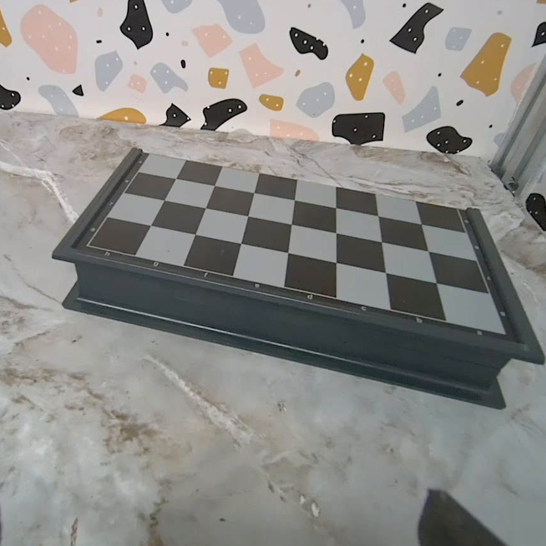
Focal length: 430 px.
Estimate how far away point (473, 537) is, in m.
0.08
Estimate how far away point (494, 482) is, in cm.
19.5
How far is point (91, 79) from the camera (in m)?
0.46
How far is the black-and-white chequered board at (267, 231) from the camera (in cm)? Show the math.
True span ≈ 22.3 cm
Endpoints: (113, 203), (484, 272)
Span in pixels = sqrt((484 - 113)^2 + (272 - 203)^2) = 377 px
Depth = focal length * true span / span in pixels = 430 * 22.3 / 377 = 25.4 cm
